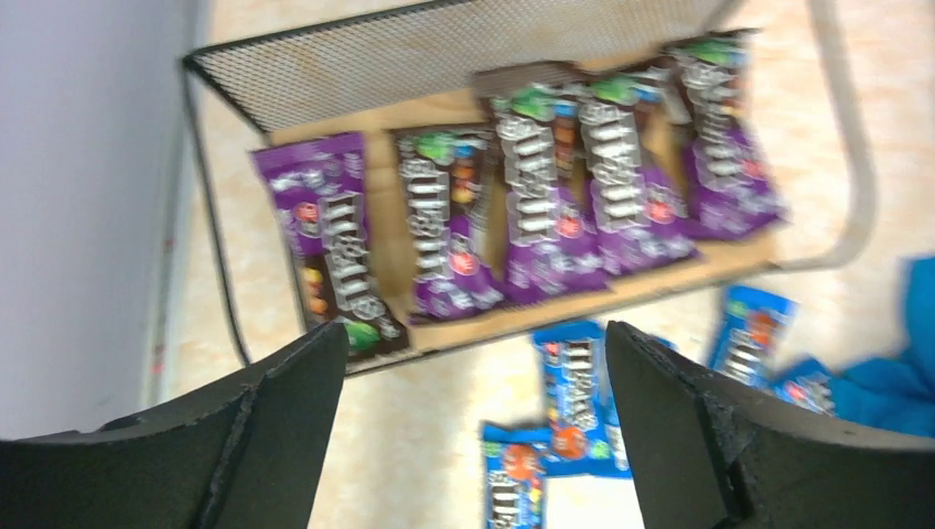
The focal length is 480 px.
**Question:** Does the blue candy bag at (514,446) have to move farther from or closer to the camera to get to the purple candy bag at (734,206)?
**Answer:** closer

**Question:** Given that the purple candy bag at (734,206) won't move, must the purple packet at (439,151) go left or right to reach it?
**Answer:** right

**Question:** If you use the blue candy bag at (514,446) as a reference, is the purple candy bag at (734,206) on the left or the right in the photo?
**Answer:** right

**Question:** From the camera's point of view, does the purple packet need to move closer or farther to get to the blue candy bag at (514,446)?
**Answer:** farther

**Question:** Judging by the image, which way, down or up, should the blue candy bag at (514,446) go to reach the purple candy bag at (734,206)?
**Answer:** up

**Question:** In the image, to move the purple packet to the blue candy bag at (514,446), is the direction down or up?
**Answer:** down

